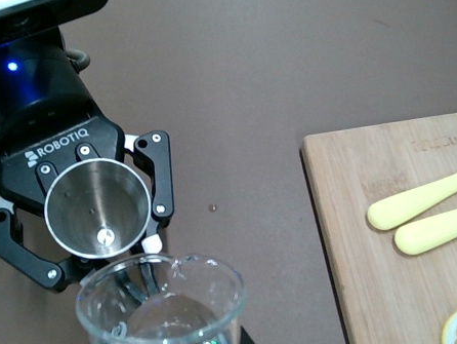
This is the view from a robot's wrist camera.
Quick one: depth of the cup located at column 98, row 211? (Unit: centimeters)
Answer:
18.5 cm
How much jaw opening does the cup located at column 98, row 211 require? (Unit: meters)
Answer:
0.045 m
